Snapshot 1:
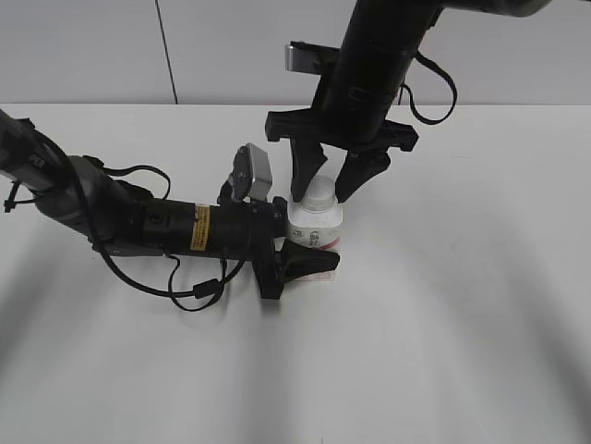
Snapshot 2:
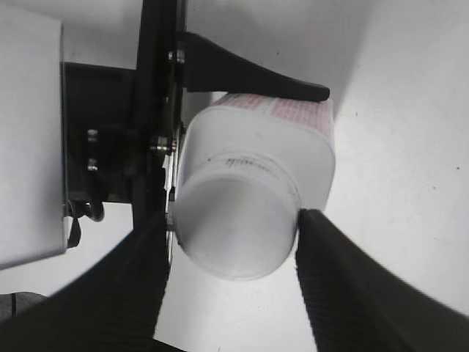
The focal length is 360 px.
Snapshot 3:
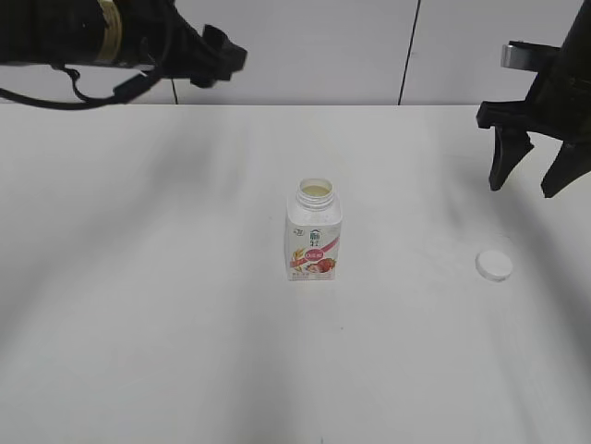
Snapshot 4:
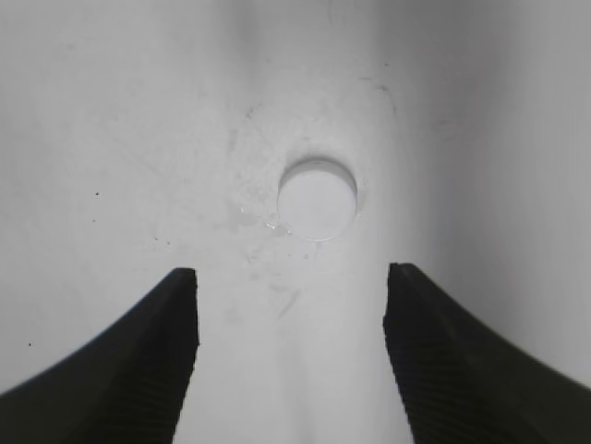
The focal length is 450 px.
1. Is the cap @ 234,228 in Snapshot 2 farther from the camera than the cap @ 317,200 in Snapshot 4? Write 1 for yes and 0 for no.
0
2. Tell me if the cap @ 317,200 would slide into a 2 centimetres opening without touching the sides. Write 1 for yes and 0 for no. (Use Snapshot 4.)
0
